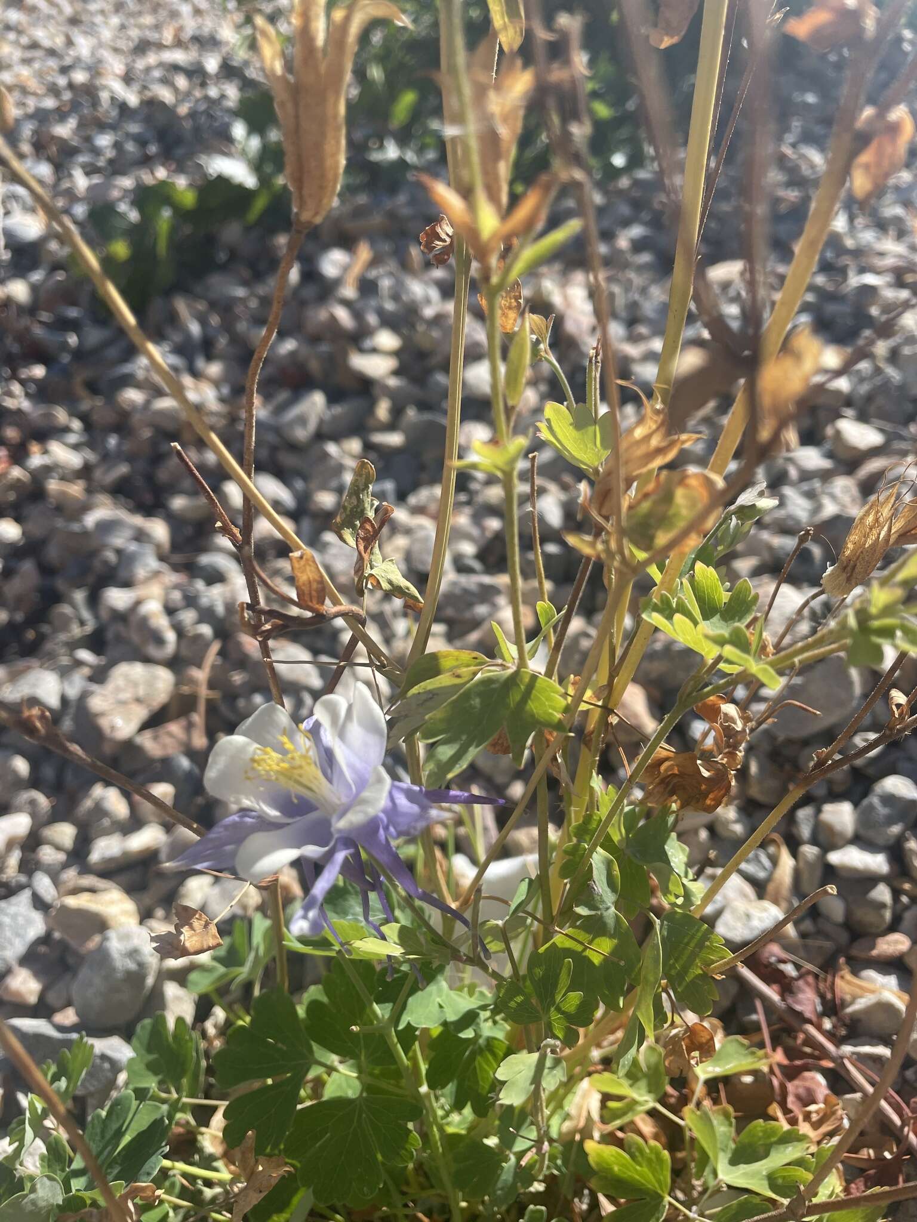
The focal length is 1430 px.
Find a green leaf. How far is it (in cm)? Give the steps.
Position in the image: (263, 1061)
Endpoints: (258, 1151), (277, 988)
Size in the image = sqrt((277 - 258)**2 + (1151 - 988)**2) = 164 px
Physical size ~ 4.2 cm
Distance = focal length * physical size / size in the image = 1430 * 4.2 / 164 = 36.6 cm
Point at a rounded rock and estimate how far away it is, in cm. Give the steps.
Position in the image: (115, 979)
Endpoints: (89, 1025), (143, 929)
Size in the image = sqrt((143 - 89)**2 + (1025 - 929)**2) = 110 px
Physical size ~ 3.8 cm
Distance = focal length * physical size / size in the image = 1430 * 3.8 / 110 = 49.4 cm
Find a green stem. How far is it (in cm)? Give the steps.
Position in the image: (449, 452)
Endpoints: (409, 665), (464, 243)
Size in the image = sqrt((464 - 409)**2 + (665 - 243)**2) = 426 px
Physical size ~ 9.5 cm
Distance = focal length * physical size / size in the image = 1430 * 9.5 / 426 = 31.9 cm
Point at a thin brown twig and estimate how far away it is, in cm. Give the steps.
Position in the image: (249, 449)
Endpoints: (271, 698), (294, 225)
Size in the image = sqrt((294 - 271)**2 + (698 - 225)**2) = 474 px
Physical size ~ 9.9 cm
Distance = focal length * physical size / size in the image = 1430 * 9.9 / 474 = 29.9 cm
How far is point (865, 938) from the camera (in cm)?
49.1
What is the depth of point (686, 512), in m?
0.26
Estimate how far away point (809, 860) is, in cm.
51.2
